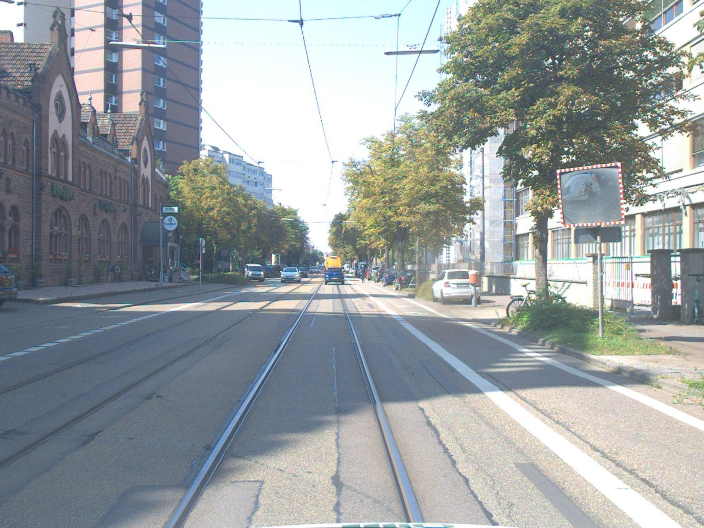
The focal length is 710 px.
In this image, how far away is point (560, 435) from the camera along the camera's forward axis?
6.60m

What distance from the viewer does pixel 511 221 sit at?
235ft

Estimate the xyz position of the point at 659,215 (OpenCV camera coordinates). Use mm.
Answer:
(17641, -2663, 40567)

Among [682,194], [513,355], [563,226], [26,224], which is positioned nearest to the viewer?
[513,355]

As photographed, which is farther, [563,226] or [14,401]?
[563,226]

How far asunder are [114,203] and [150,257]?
21.6 feet

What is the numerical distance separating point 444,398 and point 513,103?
1139 centimetres

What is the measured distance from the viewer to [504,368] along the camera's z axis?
36.2ft

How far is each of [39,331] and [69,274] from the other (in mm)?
21839

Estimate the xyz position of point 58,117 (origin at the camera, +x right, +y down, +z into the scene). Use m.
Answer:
(-15.21, -7.25, 36.98)

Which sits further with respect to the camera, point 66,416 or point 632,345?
point 632,345

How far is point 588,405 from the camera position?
7.99 meters

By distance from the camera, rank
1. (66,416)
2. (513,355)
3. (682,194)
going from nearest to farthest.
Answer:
1. (66,416)
2. (513,355)
3. (682,194)

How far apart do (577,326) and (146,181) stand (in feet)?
146

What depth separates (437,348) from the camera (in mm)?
13513

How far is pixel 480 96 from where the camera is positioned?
1745 centimetres

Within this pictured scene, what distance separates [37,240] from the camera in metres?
34.8

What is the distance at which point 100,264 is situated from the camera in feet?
145

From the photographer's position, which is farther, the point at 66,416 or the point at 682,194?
the point at 682,194

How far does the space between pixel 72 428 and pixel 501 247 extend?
66.0 m

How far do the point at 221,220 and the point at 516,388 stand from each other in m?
57.8

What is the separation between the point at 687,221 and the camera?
36903 mm

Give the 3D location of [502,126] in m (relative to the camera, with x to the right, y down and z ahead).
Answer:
(3.68, -3.18, 17.26)
